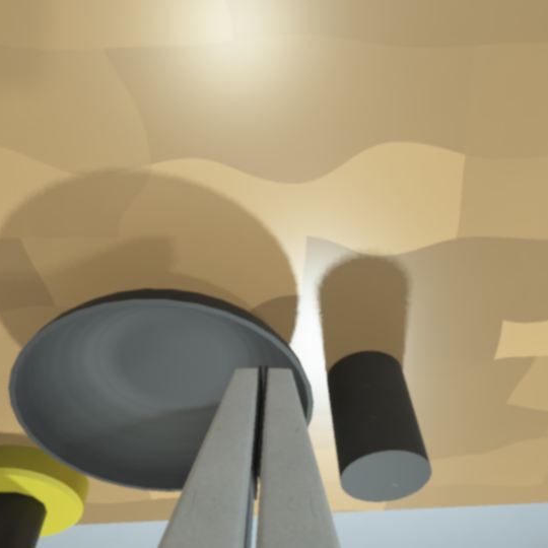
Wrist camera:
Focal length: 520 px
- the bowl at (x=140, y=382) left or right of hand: left
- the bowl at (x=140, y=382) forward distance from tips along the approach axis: 10.8 cm
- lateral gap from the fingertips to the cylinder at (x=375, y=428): right 5.0 cm
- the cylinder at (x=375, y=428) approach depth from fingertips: 6.6 cm
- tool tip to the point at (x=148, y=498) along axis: 10.4 cm
